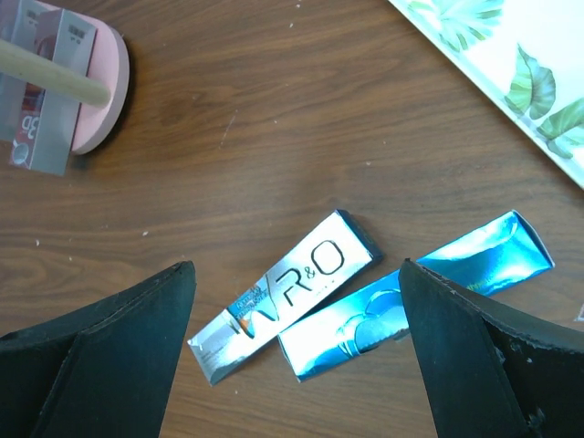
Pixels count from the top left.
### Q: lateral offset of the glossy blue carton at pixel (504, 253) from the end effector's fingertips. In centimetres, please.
right 12.3

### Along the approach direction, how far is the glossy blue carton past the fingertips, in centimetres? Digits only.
4.1

